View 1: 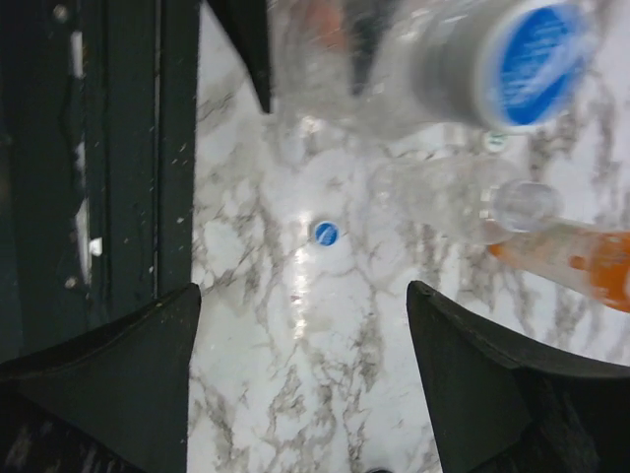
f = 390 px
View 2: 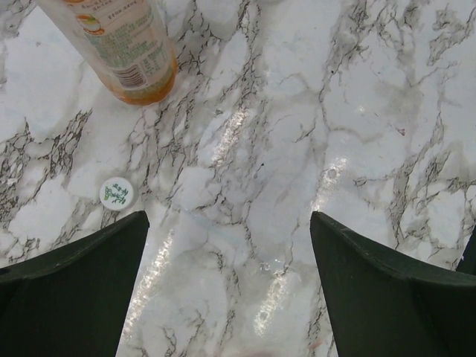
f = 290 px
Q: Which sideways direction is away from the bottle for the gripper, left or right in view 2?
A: right
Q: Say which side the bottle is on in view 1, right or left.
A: right
